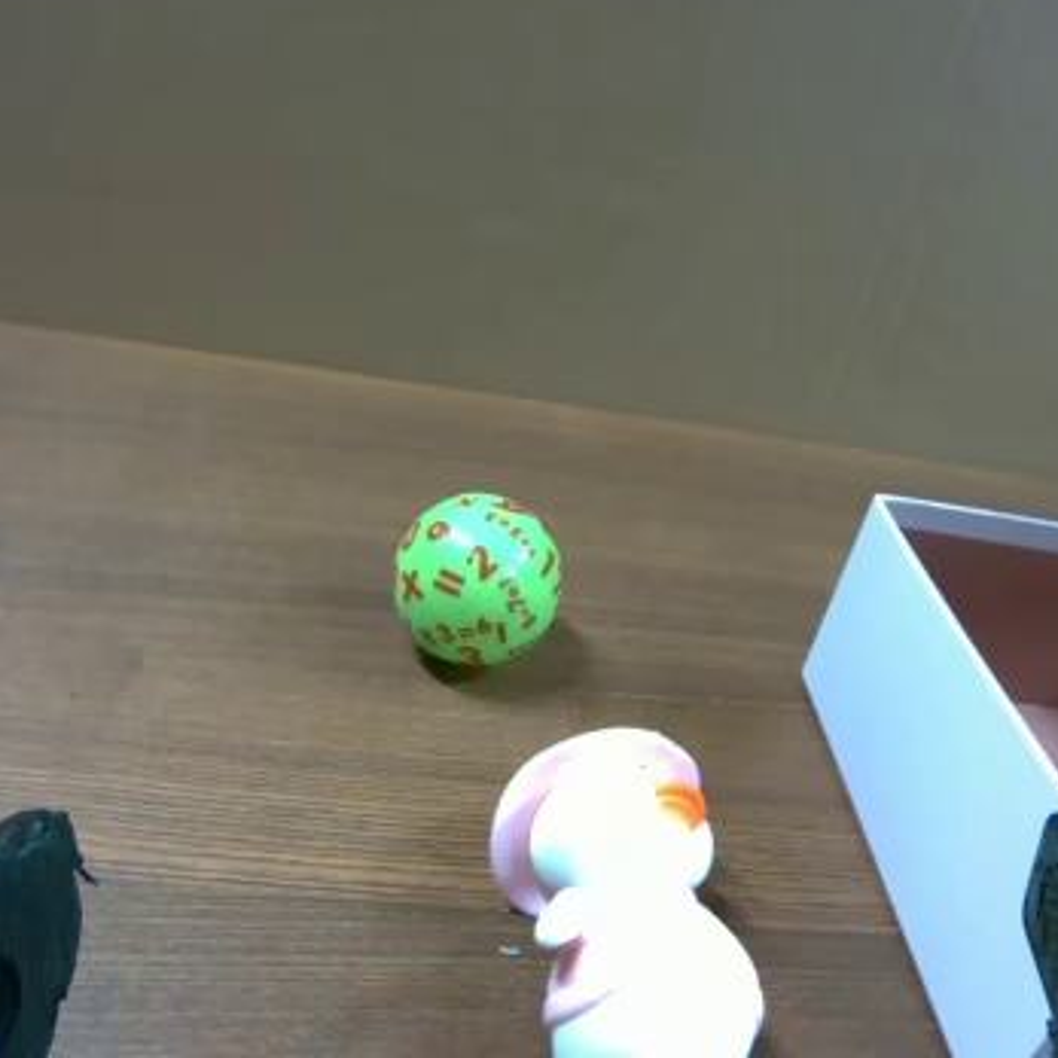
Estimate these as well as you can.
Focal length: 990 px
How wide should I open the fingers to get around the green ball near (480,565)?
6.0 cm
